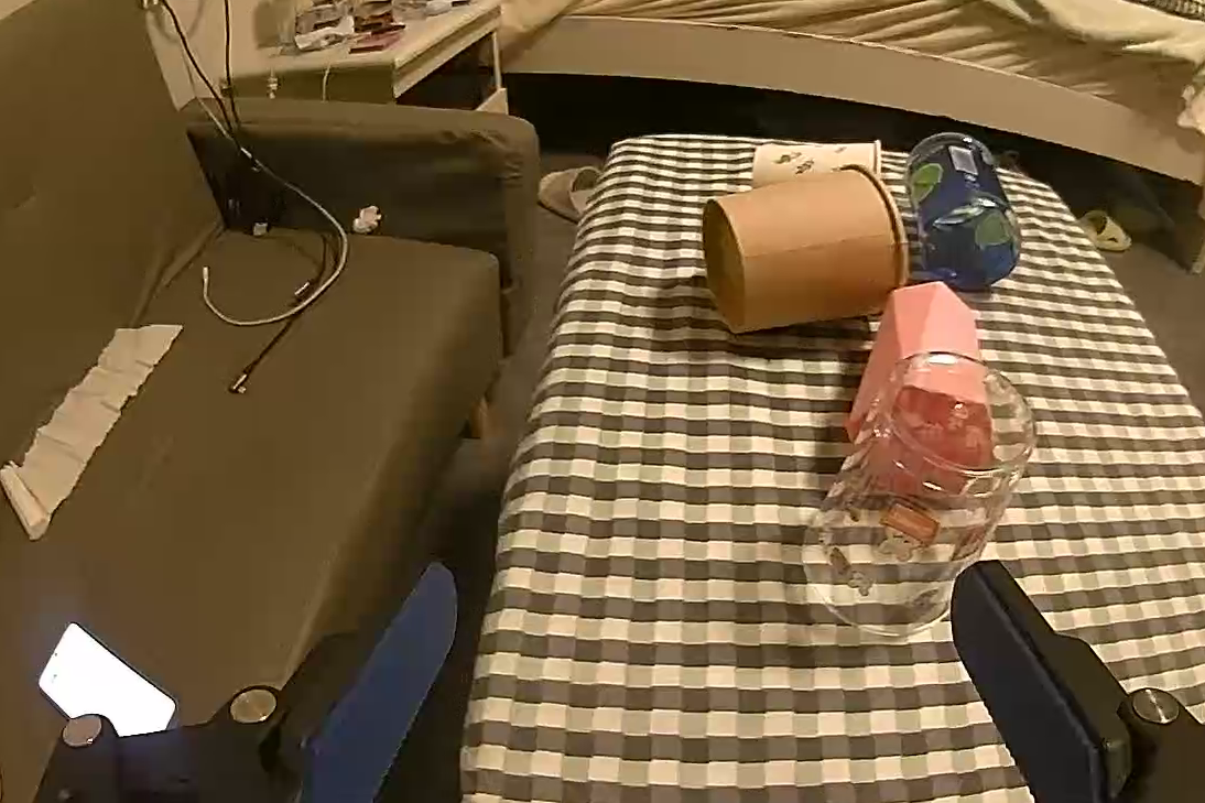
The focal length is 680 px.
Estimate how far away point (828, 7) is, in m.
1.241
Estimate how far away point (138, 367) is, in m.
0.585
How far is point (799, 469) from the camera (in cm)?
30.8
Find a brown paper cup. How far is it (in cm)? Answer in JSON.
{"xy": [803, 250], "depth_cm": 32.8}
